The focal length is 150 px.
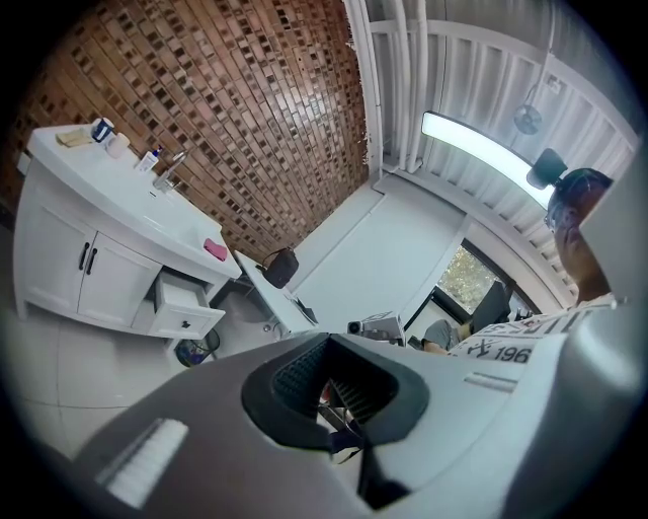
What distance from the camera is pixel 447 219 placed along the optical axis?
5.780 feet

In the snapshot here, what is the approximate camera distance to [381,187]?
7.347 ft

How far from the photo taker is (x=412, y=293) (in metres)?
1.495

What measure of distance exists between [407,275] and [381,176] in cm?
170.9

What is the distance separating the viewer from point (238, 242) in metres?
1.342

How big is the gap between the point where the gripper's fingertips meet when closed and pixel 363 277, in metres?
1.651

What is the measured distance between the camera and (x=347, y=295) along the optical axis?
5.412 ft

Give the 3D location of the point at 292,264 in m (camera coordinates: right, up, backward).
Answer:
(-0.339, -0.051, -1.426)

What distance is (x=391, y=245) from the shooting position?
1.791m

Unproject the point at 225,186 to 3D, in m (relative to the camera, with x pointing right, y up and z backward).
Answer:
(-0.776, 0.553, -0.959)

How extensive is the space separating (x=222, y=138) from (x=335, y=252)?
160.4 cm

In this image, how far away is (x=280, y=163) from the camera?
1.197 metres

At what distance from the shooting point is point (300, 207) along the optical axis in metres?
1.692

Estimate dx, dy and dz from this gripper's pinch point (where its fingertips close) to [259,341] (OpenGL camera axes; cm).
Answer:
(-51.5, -56.3, -88.8)

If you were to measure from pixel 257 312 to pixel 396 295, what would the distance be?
57.82 inches

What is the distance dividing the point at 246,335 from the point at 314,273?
1.031m

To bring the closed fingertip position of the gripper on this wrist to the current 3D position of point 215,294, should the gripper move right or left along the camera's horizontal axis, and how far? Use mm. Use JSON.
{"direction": "left", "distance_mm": 702}

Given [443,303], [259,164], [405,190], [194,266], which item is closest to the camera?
[194,266]

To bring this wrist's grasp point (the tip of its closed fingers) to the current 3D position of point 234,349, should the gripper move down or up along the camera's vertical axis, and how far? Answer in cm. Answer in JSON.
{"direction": "down", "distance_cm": 65.2}

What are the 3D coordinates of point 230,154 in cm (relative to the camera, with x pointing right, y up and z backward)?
(-69.4, 74.4, -84.7)

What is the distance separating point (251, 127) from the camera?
32.52 inches

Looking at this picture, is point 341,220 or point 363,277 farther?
point 341,220

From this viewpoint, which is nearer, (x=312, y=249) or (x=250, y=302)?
(x=250, y=302)

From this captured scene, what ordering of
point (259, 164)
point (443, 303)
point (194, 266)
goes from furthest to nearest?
point (443, 303) > point (259, 164) > point (194, 266)

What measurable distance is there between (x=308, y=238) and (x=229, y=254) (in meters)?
1.280

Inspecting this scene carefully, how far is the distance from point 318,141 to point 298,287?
64.26 inches
